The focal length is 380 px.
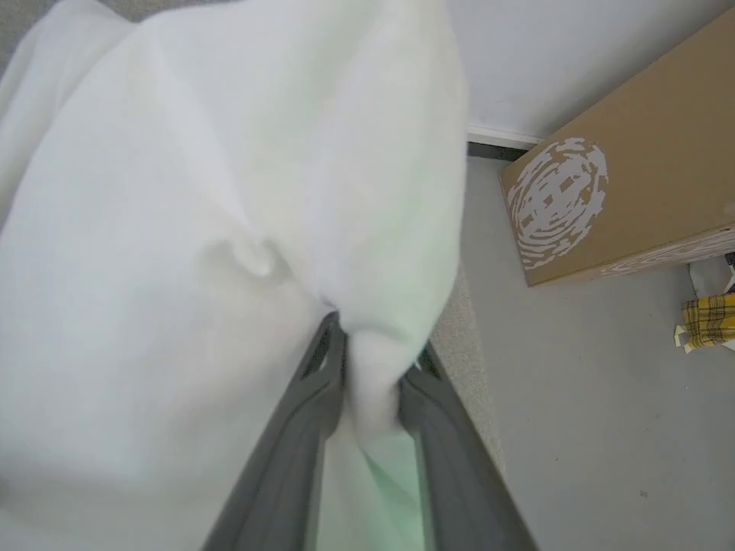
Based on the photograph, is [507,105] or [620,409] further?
[620,409]

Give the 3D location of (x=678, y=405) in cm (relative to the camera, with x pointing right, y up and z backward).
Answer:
(65.4, -27.3, -76.8)

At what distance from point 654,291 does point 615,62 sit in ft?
1.76

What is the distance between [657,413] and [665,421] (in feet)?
0.09

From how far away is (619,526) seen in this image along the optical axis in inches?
24.70

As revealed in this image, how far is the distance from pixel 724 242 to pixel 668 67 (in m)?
0.27

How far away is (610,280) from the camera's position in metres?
0.79

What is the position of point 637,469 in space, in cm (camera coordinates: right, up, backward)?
(50.1, -36.1, -68.0)

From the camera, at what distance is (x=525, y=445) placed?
60.8 cm

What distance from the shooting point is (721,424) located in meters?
0.80

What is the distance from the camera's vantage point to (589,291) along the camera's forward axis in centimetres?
76.1

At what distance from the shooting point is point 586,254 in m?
0.60

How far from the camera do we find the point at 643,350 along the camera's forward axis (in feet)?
2.53

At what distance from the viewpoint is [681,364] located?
0.81m

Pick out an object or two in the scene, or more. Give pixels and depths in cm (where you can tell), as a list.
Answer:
- white cloth [189,229]
- cardboard box [687,152]: 45.6 cm

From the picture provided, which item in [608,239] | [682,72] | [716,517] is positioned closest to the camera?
[682,72]

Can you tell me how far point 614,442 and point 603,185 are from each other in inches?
18.46

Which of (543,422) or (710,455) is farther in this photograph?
(710,455)
